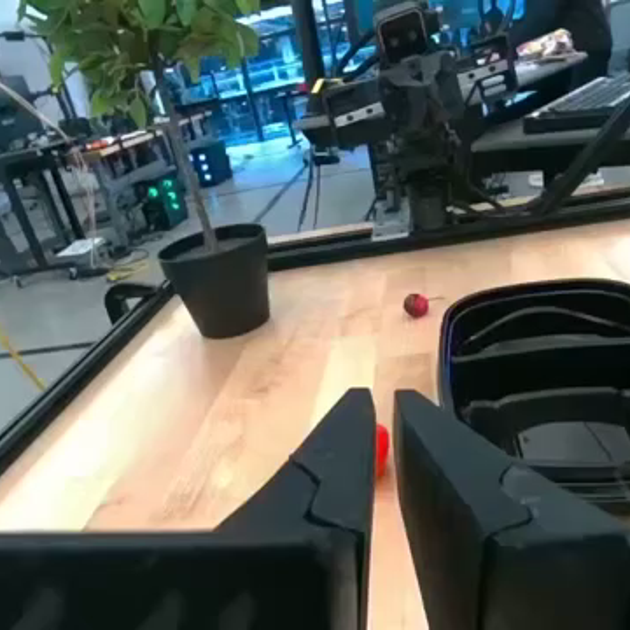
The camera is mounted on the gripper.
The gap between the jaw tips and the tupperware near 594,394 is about 32.5 centimetres.
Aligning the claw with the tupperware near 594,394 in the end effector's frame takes 16.6 centimetres right and 12.5 centimetres down.
